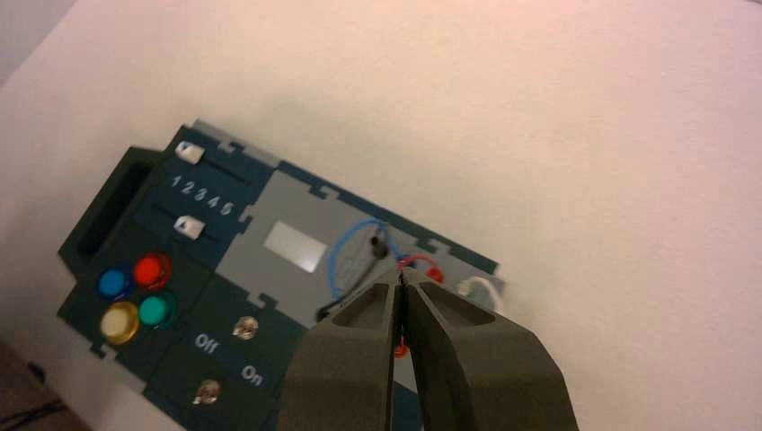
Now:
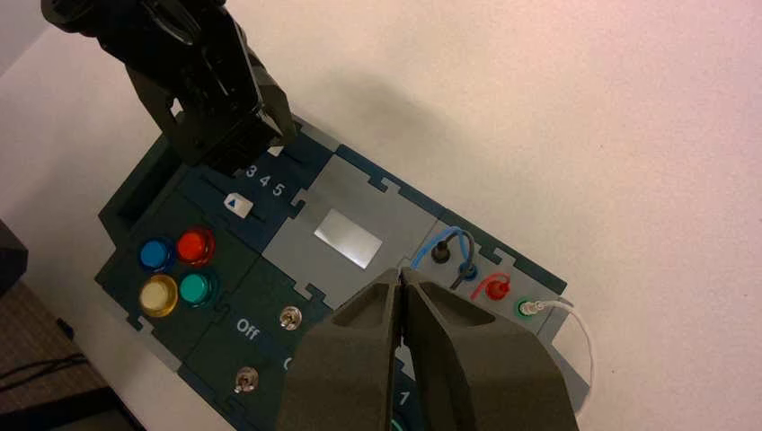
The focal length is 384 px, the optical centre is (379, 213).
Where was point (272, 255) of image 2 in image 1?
[225, 270]
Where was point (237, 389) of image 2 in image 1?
[196, 400]
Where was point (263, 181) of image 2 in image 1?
[212, 202]
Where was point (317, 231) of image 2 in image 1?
[266, 242]
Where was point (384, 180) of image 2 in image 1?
[324, 188]
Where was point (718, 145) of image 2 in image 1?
[635, 124]
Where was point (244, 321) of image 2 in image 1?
[203, 336]
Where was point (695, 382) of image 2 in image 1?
[639, 345]
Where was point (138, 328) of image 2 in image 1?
[102, 356]
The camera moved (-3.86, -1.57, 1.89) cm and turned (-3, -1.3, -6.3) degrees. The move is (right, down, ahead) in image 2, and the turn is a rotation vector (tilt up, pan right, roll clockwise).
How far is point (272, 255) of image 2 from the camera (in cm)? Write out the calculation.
Same point in image 1: (225, 270)
Lens distortion: small
Corrected for the turn = (225, 270) rotated by (3, 1.3, 6.3) degrees = (232, 233)
Parallax in x = 232 - 272 = -40 px
Pixels from centre = 232 - 379 = -147 px
Depth = (focal length * move right - pixels from centre * move ahead) / parallax = (384 * (-3.86) - (-147) * 1.89) / (-40) = (-1482.24 - (-277.83)) / (-40) = -1204.41 / (-40) = 30.1 cm
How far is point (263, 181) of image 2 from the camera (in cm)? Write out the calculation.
Same point in image 1: (212, 202)
Lens distortion: small
Corrected for the turn = (212, 202) rotated by (3, 1.3, 6.3) degrees = (225, 164)
Parallax in x = 225 - 263 = -38 px
Pixels from centre = 225 - 379 = -154 px
Depth = (focal length * move right - pixels from centre * move ahead) / parallax = (384 * (-3.86) - (-154) * 1.89) / (-38) = (-1482.24 - (-291.06)) / (-38) = -1191.18 / (-38) = 31.3 cm
